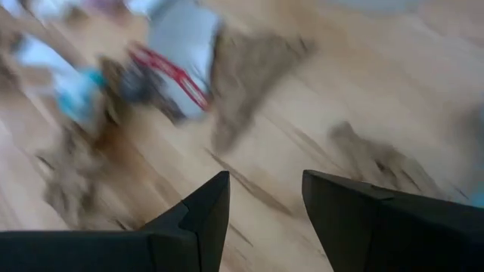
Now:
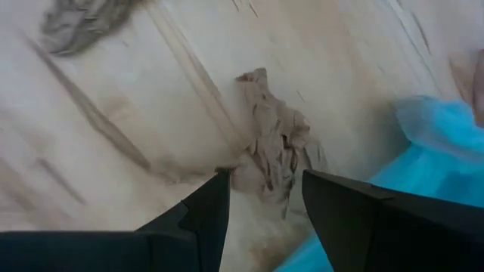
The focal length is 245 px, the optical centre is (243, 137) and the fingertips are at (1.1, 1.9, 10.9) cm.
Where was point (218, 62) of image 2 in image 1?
[314, 129]
